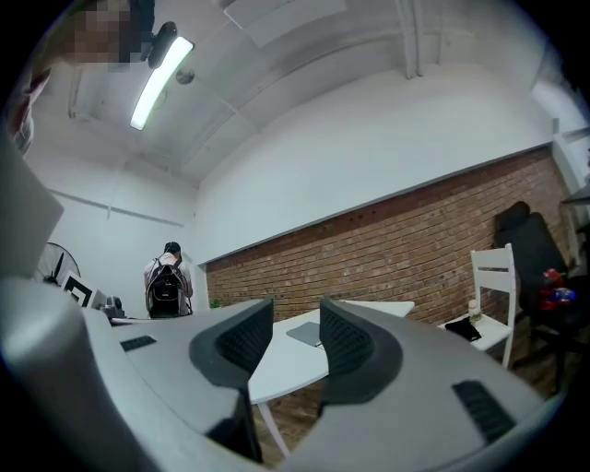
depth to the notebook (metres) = 0.6
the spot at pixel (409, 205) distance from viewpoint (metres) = 0.9
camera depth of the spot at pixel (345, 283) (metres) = 1.0
